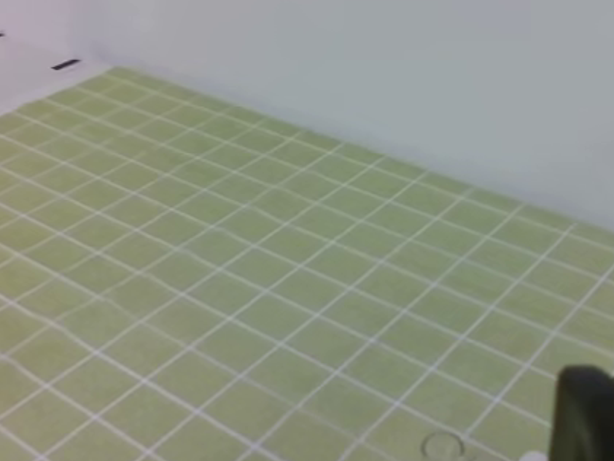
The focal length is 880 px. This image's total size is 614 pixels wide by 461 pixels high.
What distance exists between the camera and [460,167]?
77.5 centimetres

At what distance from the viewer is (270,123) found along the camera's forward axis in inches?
34.53

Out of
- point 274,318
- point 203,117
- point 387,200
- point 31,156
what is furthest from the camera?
point 203,117

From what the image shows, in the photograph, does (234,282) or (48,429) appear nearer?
(48,429)

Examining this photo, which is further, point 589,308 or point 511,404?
point 589,308

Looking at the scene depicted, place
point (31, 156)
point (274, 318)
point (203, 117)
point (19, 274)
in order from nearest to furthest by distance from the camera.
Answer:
point (274, 318)
point (19, 274)
point (31, 156)
point (203, 117)

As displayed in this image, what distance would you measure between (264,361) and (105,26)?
55.3cm

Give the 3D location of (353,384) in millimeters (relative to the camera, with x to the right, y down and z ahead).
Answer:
(30, 98, 561)

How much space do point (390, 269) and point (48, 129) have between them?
0.404 meters

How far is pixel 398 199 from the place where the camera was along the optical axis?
2.460 ft

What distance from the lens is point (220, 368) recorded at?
577 millimetres

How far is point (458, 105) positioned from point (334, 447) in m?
0.345

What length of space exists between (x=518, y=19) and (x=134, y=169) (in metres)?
0.358

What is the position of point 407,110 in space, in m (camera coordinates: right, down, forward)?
(0.089, -0.106, 0.782)

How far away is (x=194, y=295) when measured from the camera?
64.5 centimetres

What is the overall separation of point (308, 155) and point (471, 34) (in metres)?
0.192

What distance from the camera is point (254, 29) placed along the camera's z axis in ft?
2.798

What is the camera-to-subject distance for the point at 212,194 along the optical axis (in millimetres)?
764

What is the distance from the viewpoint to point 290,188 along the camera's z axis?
0.770 meters

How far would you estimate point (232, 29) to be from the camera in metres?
0.872

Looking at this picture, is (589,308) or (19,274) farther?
(19,274)

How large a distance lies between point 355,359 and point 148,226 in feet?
0.766

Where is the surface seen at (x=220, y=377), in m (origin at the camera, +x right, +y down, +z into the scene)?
(-0.055, 0.094, 0.570)
